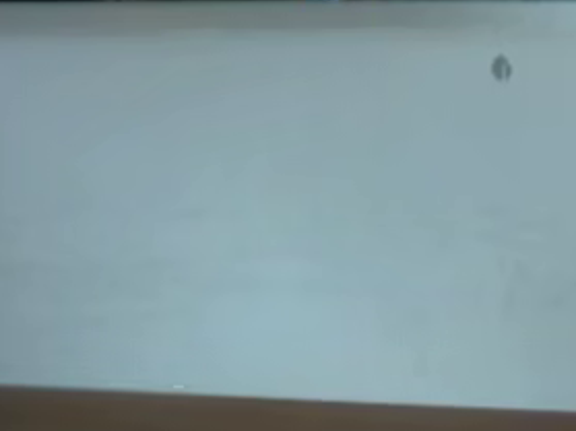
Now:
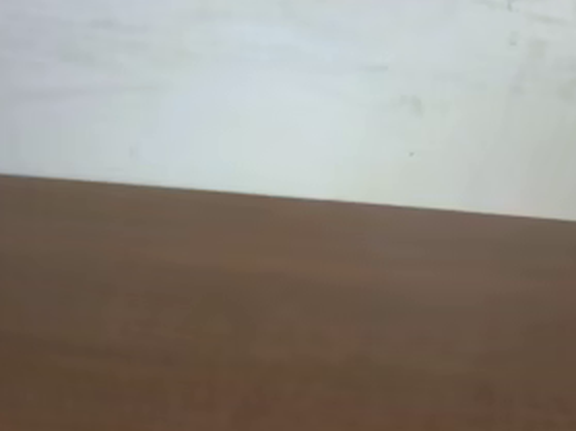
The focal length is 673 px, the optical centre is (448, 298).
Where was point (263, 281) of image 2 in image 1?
out of view
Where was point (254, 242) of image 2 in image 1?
out of view
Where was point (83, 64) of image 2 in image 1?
[130, 293]
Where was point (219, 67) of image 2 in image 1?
[249, 291]
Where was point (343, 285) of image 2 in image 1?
out of view
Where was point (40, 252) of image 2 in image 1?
out of view
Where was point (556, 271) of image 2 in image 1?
out of view
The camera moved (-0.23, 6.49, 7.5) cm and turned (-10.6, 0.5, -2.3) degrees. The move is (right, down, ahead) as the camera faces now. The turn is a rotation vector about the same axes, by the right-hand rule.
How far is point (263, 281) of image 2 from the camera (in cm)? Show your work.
Same point in image 1: out of view, so can't triangulate
Depth by eye ≈ 50.2 cm
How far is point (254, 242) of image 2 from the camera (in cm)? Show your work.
Same point in image 1: out of view, so can't triangulate
Depth by eye ≈ 55.7 cm
